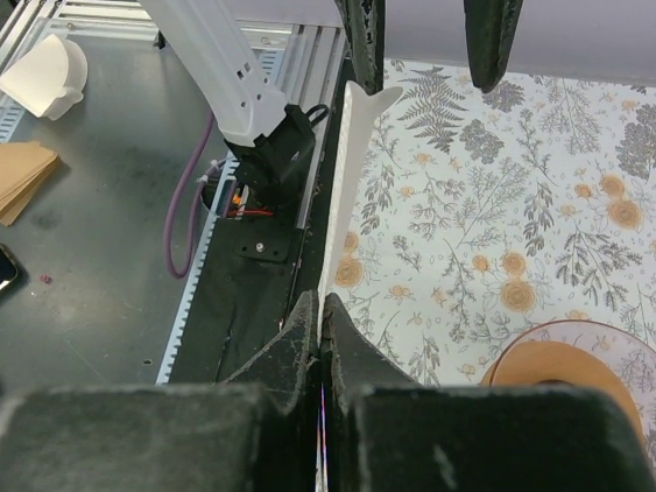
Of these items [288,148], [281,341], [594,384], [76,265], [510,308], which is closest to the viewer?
[281,341]

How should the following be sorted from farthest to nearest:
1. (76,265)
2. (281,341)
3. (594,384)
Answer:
1. (76,265)
2. (594,384)
3. (281,341)

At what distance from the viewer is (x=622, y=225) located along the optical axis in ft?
1.840

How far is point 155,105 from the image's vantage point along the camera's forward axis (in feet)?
2.244

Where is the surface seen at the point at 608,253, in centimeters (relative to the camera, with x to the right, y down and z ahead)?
(33.9, 0.9, 54.7)

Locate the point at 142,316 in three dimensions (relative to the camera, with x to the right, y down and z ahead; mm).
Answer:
(-222, 85, 545)

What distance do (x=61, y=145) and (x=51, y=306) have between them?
9.90 inches

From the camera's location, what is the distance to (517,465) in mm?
31

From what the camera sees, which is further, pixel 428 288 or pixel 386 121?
pixel 386 121

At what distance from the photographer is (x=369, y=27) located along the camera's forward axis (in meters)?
0.112

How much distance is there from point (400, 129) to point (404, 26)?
0.619 ft

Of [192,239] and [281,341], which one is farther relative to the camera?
[192,239]

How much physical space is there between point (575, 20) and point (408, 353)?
532 mm

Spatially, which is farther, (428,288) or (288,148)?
(428,288)

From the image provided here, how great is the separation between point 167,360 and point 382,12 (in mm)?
492

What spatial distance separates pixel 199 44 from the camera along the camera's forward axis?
37.9 cm

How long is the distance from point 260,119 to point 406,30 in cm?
38.9

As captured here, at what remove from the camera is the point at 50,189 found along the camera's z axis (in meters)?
0.632

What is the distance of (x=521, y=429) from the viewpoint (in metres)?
0.032

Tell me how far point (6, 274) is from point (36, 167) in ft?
0.498

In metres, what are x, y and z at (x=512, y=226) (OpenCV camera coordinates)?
(0.230, -0.024, 0.569)

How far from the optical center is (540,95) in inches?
25.71

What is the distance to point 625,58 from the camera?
68.7 cm
